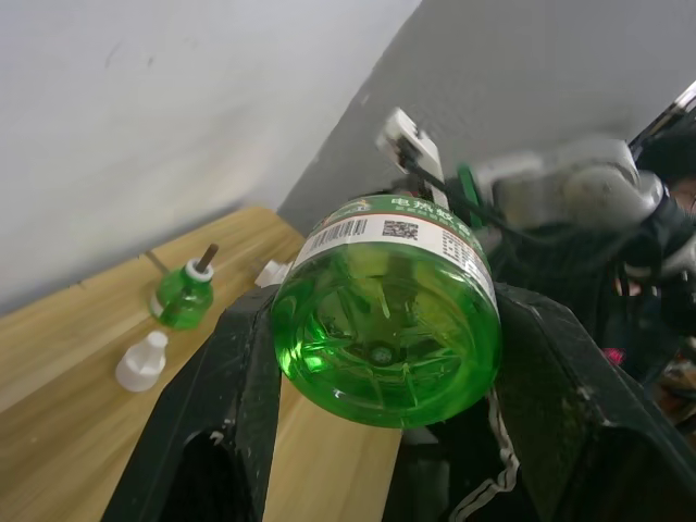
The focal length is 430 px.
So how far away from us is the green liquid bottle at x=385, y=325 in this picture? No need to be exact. 3 inches
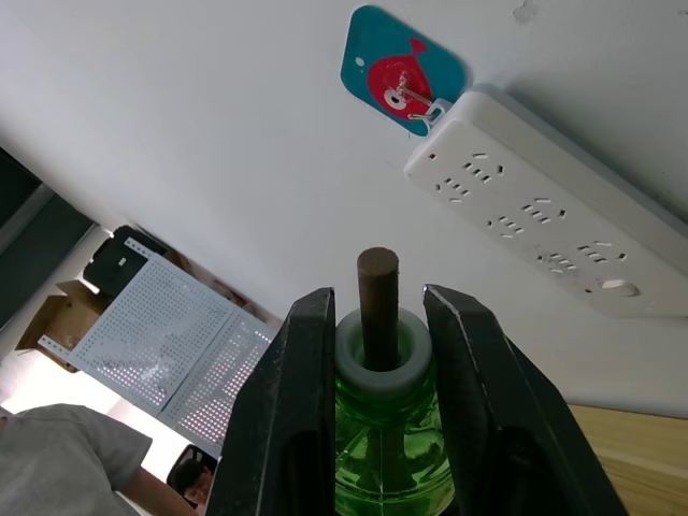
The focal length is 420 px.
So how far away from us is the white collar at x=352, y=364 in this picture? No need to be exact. 3 inches
